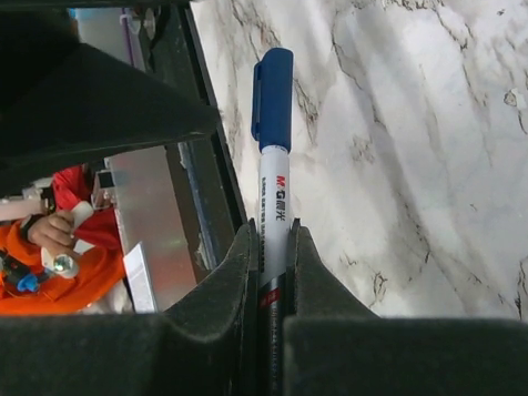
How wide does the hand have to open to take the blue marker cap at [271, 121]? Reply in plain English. The breadth of the blue marker cap at [271, 121] is about 1.3 centimeters.
